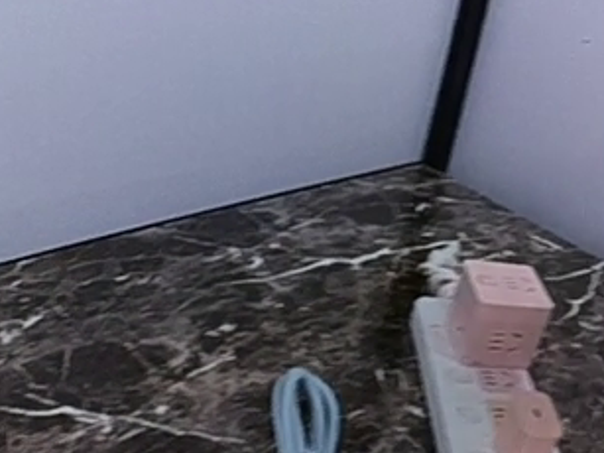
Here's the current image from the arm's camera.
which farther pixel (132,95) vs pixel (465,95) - pixel (465,95)
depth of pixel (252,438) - 17.1 inches
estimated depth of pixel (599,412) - 19.6 inches
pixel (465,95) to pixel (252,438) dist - 26.1 inches
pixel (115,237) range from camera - 25.0 inches
